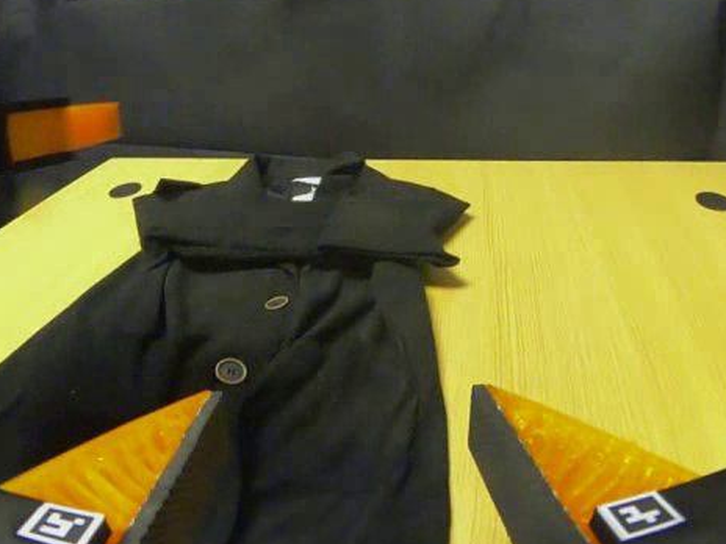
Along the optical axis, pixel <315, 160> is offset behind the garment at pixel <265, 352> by 32 centimetres.
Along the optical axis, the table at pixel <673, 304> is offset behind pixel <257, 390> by 7 centimetres.
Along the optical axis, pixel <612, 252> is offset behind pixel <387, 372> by 11 centimetres.
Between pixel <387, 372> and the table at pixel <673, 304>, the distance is 25 centimetres.
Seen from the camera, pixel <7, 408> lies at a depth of 29 centimetres.
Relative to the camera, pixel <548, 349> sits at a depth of 36 centimetres.
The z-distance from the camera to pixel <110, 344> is 34 centimetres.
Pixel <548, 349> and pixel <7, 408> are 39 centimetres apart.
